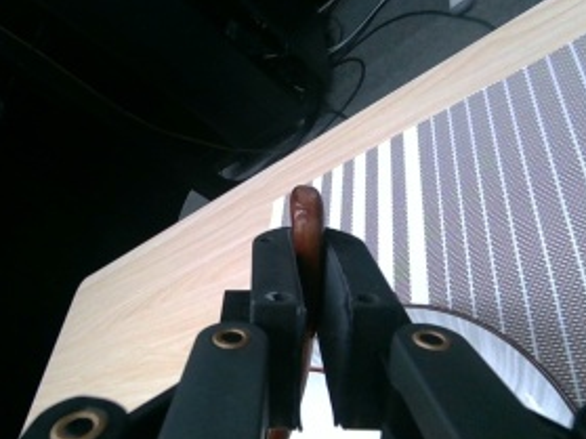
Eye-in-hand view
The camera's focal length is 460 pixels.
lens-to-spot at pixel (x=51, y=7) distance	1.211 m.
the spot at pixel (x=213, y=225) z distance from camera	0.499 m.
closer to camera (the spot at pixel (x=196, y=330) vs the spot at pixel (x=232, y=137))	The spot at pixel (x=196, y=330).
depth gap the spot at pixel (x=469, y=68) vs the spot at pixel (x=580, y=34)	0.052 m.
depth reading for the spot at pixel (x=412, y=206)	0.307 m.
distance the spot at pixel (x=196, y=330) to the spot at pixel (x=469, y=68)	0.313 m.
